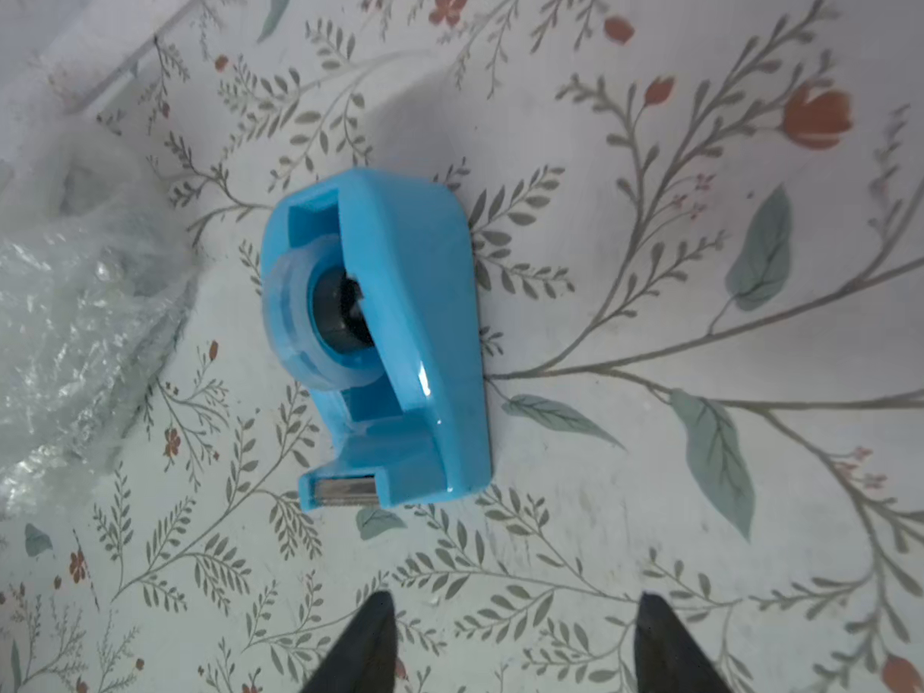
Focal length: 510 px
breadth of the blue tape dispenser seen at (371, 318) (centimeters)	6
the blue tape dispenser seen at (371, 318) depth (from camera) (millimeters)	146
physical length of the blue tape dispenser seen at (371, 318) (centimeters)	9
